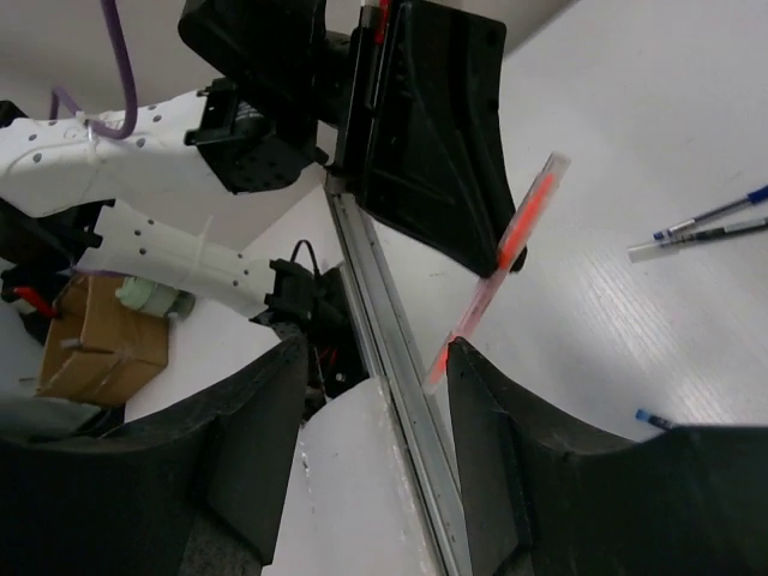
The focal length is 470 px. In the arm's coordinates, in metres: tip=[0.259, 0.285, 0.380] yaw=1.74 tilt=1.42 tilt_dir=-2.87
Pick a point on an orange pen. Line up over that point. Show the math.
Orange pen: at (510, 247)
Going straight down, the gripper lands at: (624, 476)
Error right in the image ~ 0.031 m (measured parallel to the ground, though from here the point appears left of the landing spot)
Error up in the image ~ 0.052 m
Image right, in the arm's axes = (cos(yaw), sin(yaw)) = (cos(1.74), sin(1.74)) = (-0.168, 0.986)
Image up, in the arm's axes = (-sin(yaw), cos(yaw)) = (-0.986, -0.168)
Move = error right * image right + error up * image up = 0.031 * (-0.168, 0.986) + 0.052 * (-0.986, -0.168) = (-0.056, 0.022) m
Target = tip + move = (0.259, 0.285) + (-0.056, 0.022) = (0.203, 0.307) m
Length of the move = sqrt((-0.056)**2 + 0.022**2) = 0.060 m
Lined up already (within 0.02 m)? 0.060 >= 0.02, so no
